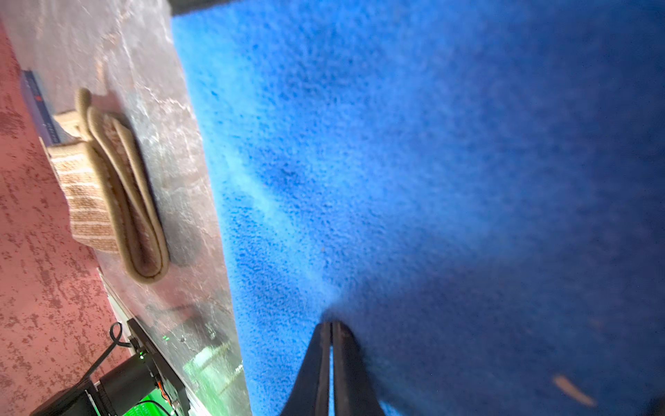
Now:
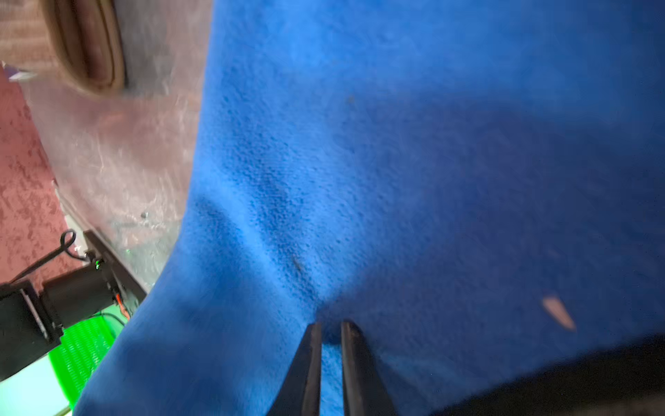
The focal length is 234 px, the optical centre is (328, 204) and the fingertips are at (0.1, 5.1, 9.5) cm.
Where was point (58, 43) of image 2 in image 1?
[123, 242]
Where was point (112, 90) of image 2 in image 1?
[161, 272]
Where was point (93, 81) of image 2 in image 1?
[147, 269]
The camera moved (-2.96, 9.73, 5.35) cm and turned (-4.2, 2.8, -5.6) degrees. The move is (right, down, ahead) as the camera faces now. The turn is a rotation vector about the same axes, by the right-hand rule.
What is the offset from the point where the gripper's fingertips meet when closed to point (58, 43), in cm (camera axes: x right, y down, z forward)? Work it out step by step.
Match in image 1: (123, 242)
Lens distortion: small, but non-square pixels can throw off triangulation
Depth by eye ≈ 12.4 cm
Right of the camera ≈ -14.4 cm
Down from the camera ≈ -8.0 cm
From the fingertips = (right, down, depth) - fingertips = (-14.4, -8.0, 12.4) - (0.1, 5.1, 9.5) = (-14.5, -13.1, 2.9) cm
Between the fingers? no
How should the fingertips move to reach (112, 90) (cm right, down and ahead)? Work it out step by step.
Match in image 1: (161, 272)
Lens distortion: small, but non-square pixels can throw off triangulation
Depth by eye ≈ 14.4 cm
Right of the camera ≈ -13.4 cm
Down from the camera ≈ -6.6 cm
From the fingertips = (right, down, depth) - fingertips = (-13.4, -6.6, 14.4) - (0.1, 5.1, 9.5) = (-13.5, -11.7, 4.9) cm
Between the fingers? no
